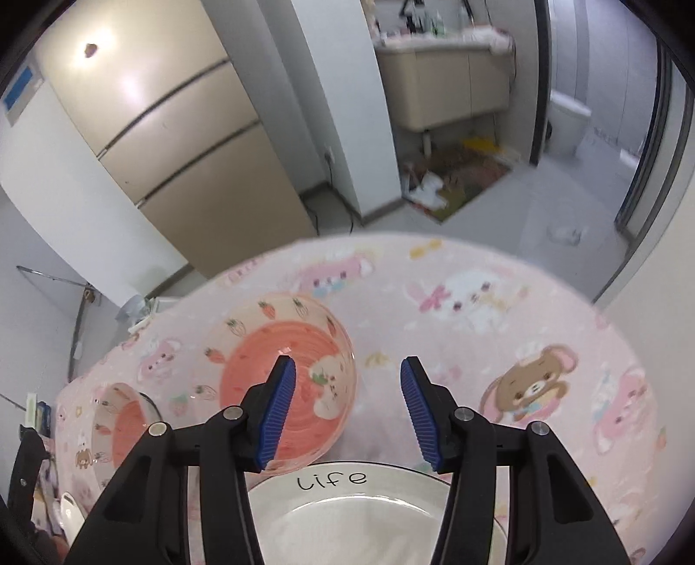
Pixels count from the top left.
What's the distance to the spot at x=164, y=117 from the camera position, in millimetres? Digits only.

511

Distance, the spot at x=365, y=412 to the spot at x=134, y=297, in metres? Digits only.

1.578

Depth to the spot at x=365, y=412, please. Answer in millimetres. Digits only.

182

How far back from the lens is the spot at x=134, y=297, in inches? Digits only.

45.9

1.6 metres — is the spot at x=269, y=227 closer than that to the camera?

Yes.

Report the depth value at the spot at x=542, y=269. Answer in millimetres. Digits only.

911

